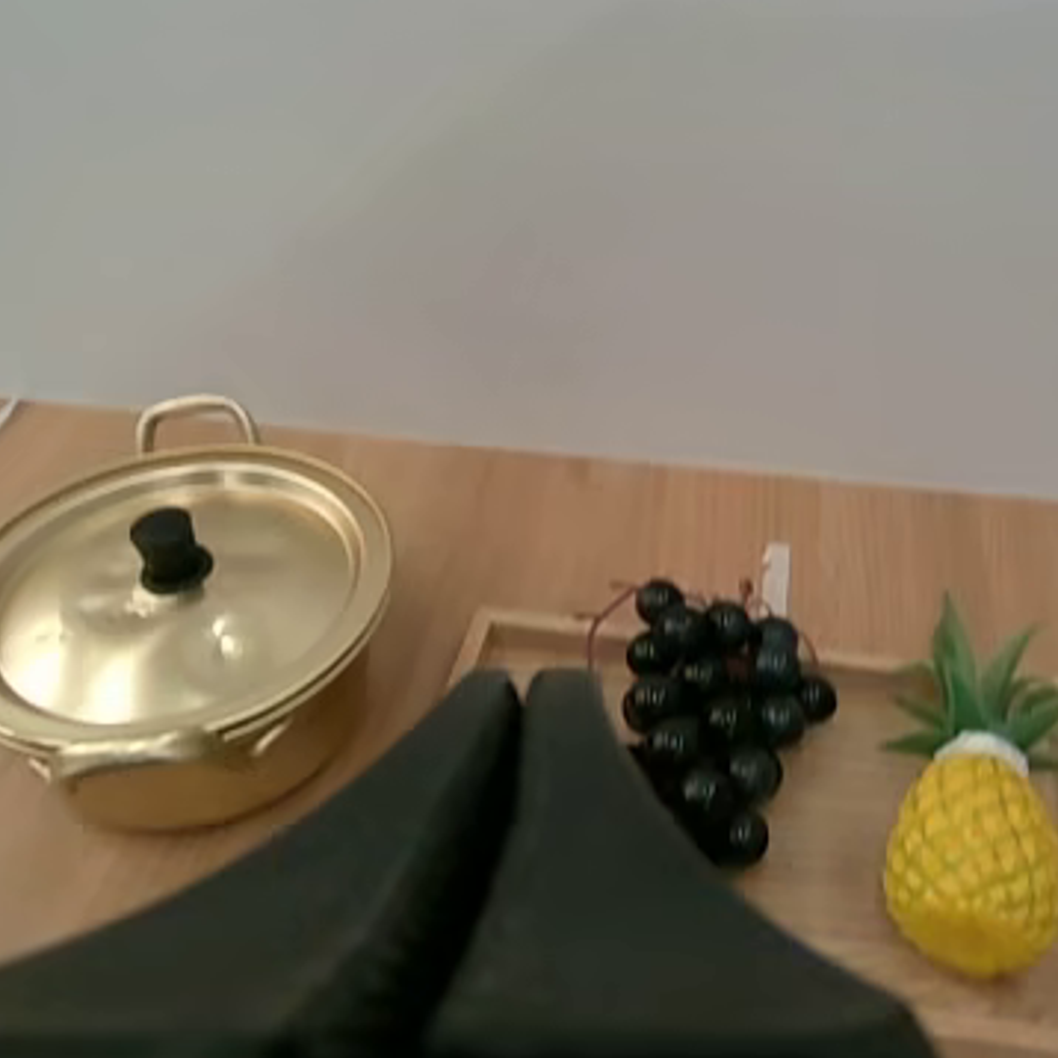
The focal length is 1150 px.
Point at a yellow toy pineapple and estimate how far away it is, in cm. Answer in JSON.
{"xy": [976, 849], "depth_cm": 36.0}
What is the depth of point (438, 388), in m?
0.625
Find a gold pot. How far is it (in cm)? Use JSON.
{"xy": [161, 628], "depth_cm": 42.1}
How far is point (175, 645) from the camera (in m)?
0.416
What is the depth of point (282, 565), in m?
0.453
